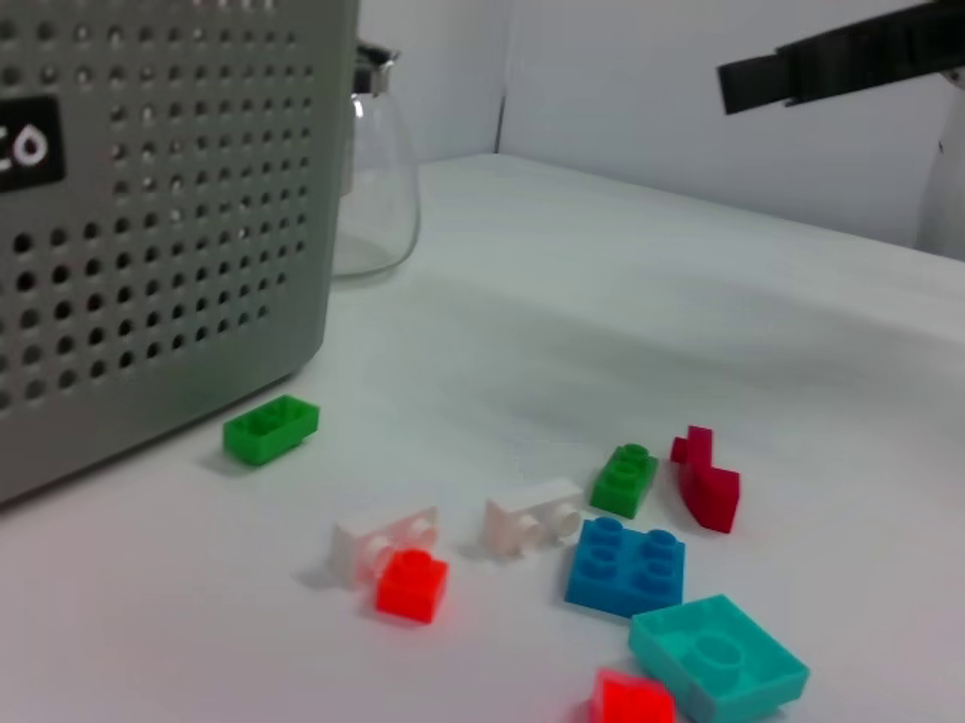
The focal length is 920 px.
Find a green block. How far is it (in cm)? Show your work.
Location: (260, 436)
Opposite edges: (227, 451), (319, 408)
Span in pixels = sqrt((319 - 227)^2 + (451 - 408)^2) = 102 px
Actual span: about 3.5 cm
Distance = focal length * actual span / span in pixels = 920 * 3.5 / 102 = 31.6 cm
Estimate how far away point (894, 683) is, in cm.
24.8
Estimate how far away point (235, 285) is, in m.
0.309
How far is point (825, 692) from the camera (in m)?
0.241
